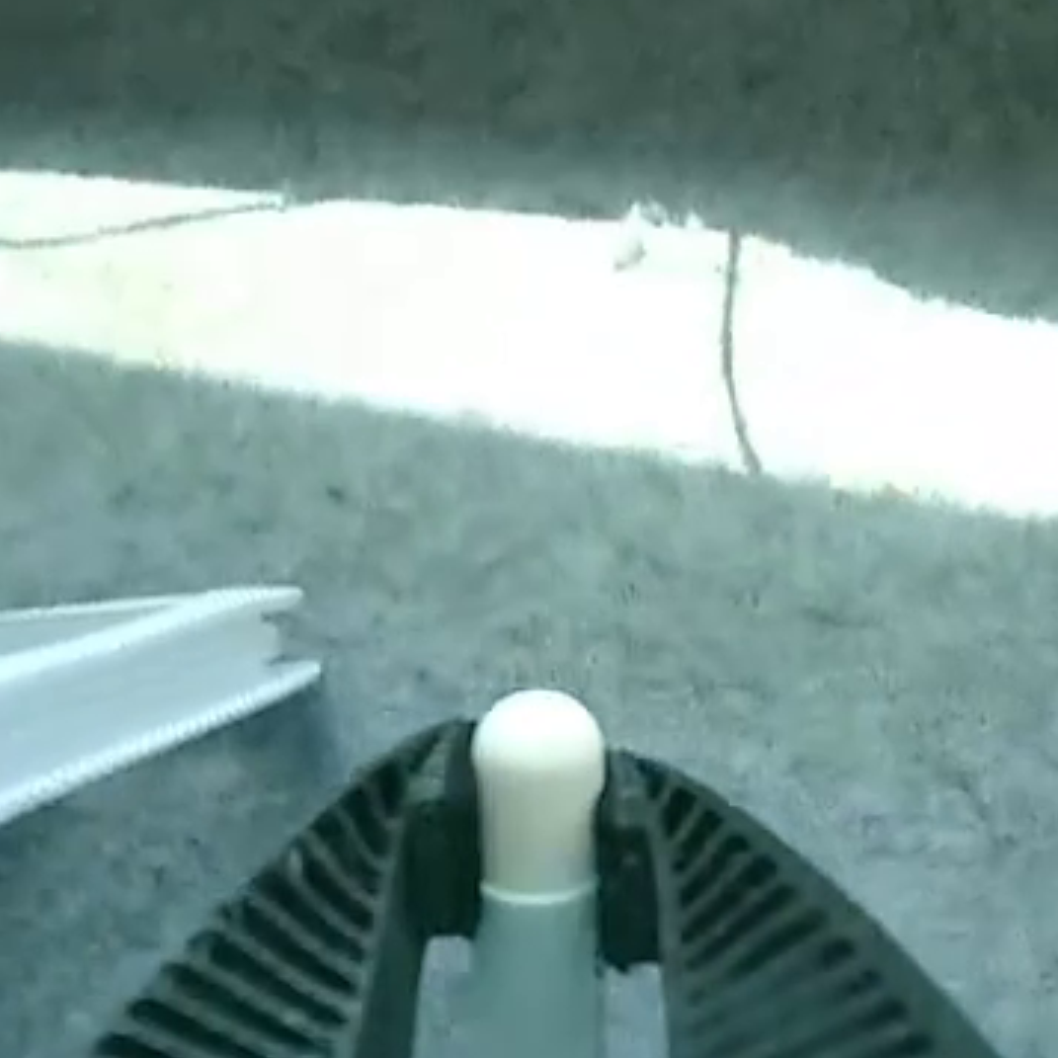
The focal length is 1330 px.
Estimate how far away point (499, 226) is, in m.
0.33
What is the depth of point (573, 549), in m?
0.28
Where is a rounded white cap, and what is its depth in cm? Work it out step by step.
Location: (537, 792)
Edges: (532, 690), (551, 894)
Size in the image = √((551 - 532)² + (894 - 690)²) = 205 px
Real size ≈ 1.8 cm
Distance from the camera = focal length · real size / size in the image = 1330 · 1.8 / 205 = 11.7 cm
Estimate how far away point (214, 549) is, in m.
0.30
